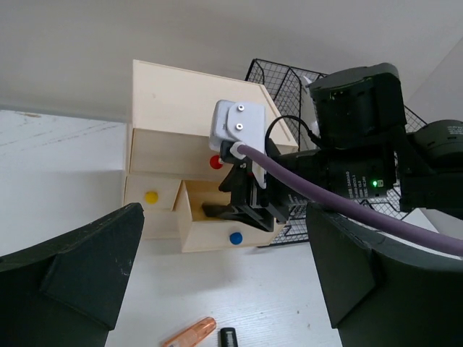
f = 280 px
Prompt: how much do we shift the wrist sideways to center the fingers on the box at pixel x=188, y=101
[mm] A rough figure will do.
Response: left: 57

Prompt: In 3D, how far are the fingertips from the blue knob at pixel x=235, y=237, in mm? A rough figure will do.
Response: 268

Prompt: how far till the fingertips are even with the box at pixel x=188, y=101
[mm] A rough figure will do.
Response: 252

